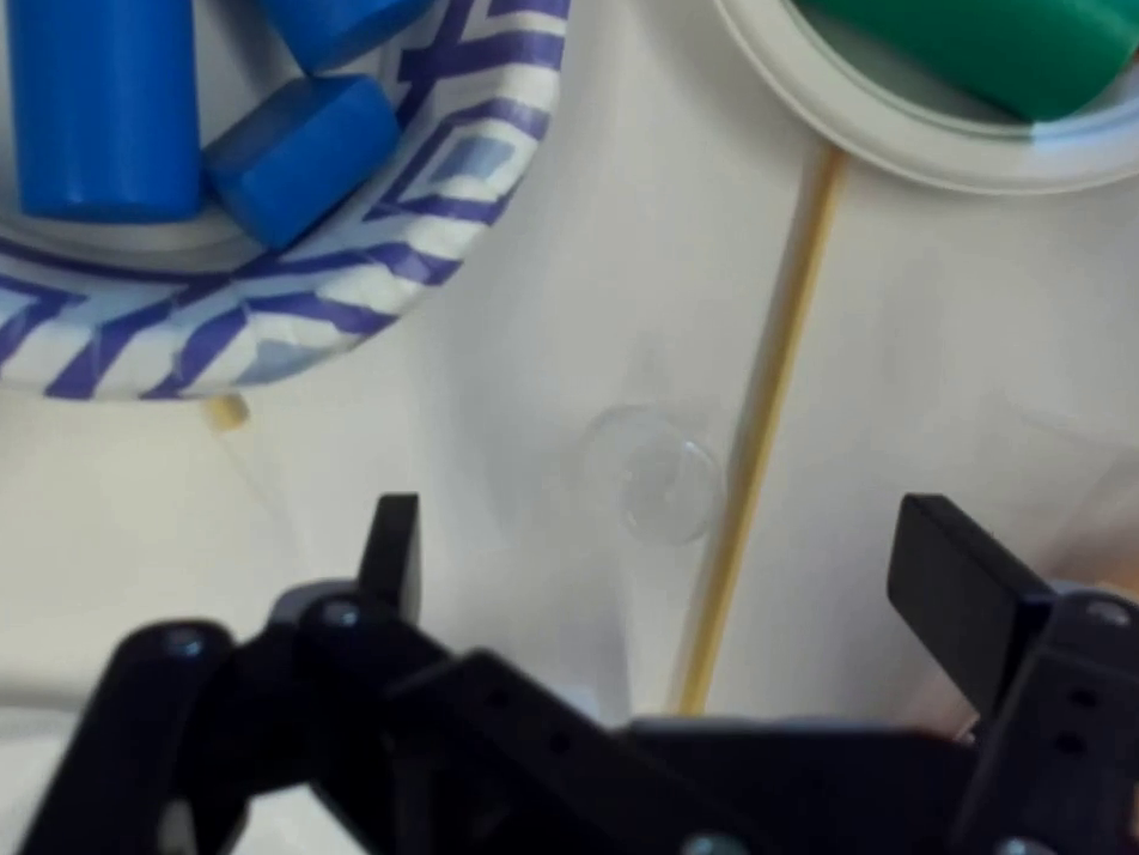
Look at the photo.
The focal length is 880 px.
(1) If this photo were printed and then turned round through a half circle, which side would the white bowl @ (900,120) be on, left or right?
Solution: Left
(2) Swinging the camera to the right, is the white bowl @ (900,120) lost from view later or earlier than the middle of the current shot?
Solution: Later
